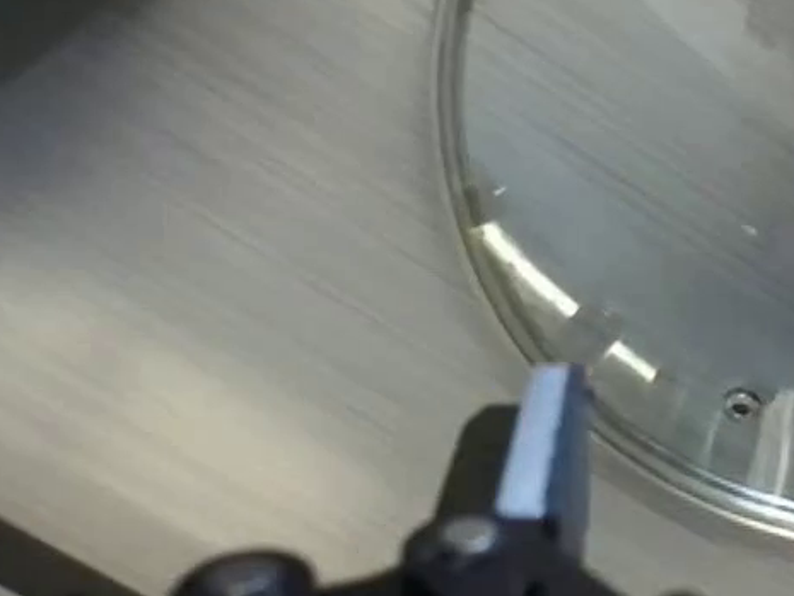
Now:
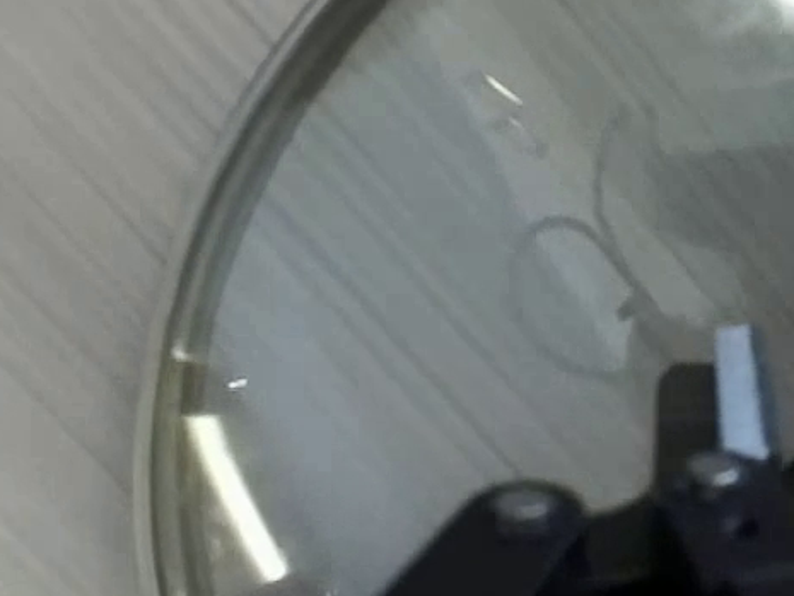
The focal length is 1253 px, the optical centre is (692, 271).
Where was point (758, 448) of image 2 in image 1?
on the gripper
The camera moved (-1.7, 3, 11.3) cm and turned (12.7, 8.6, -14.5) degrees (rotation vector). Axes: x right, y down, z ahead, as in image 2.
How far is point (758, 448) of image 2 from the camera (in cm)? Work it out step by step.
Same point in image 1: it moves with the camera, so can't triangulate
Depth by eye ≈ 13.4 cm
